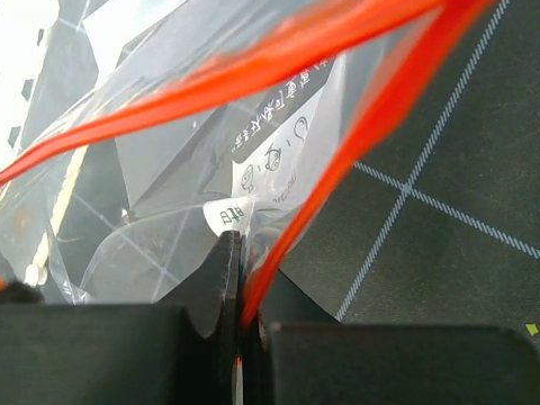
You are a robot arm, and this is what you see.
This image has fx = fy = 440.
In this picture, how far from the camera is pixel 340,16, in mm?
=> approx. 201 mm
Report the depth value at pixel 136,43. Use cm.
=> approx. 27.4 cm
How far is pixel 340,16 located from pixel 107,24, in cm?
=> approx. 17.2 cm
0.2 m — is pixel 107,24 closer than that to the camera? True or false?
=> false
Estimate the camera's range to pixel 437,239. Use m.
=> approx. 0.183 m
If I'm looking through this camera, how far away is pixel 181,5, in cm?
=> approx. 25.5 cm
